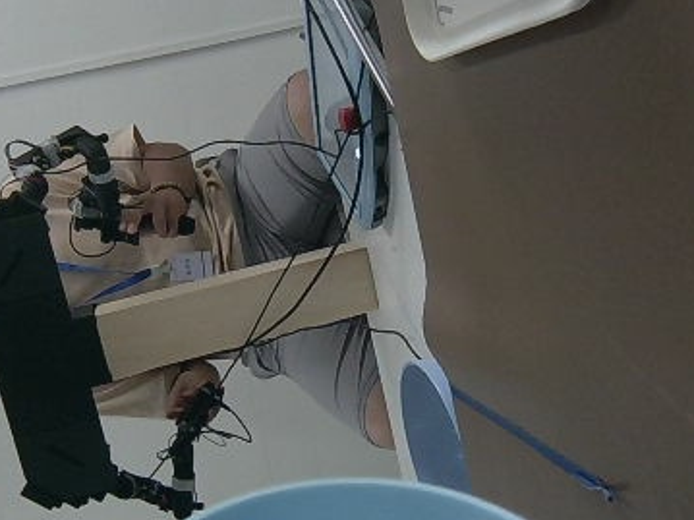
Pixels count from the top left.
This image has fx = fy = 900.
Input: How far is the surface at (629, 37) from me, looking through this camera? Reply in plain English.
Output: The distance from the camera to the surface at (629, 37) is 35.7 cm.
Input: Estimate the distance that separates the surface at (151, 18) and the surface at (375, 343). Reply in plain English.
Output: Measured point to point, the surface at (151, 18) and the surface at (375, 343) are 146.8 cm apart.
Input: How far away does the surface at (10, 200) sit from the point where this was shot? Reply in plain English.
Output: The distance from the camera to the surface at (10, 200) is 119.2 cm.
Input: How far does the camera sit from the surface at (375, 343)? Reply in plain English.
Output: The estimated depth of the surface at (375, 343) from the camera is 135.9 cm.
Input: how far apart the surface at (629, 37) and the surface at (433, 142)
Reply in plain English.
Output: The straight-line distance between the surface at (629, 37) and the surface at (433, 142) is 24.3 cm.
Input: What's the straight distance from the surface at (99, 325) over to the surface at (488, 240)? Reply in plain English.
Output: The actual distance between the surface at (99, 325) and the surface at (488, 240) is close to 79.0 cm.
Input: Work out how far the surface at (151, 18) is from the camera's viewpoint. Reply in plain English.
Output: In this image, the depth of the surface at (151, 18) is roughly 245.9 cm.
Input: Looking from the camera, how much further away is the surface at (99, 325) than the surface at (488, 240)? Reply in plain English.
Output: The extra depth of the surface at (99, 325) over the surface at (488, 240) is 66.1 cm.
